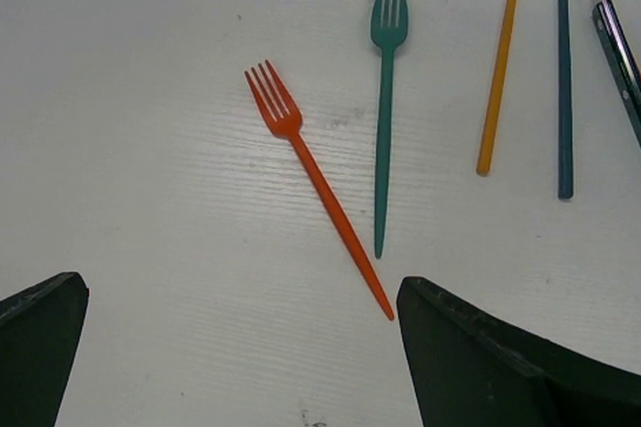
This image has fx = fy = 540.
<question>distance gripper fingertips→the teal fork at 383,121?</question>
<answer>My estimate: 21.6 centimetres.</answer>
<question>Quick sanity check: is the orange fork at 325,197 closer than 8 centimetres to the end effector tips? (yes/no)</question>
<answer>No.</answer>
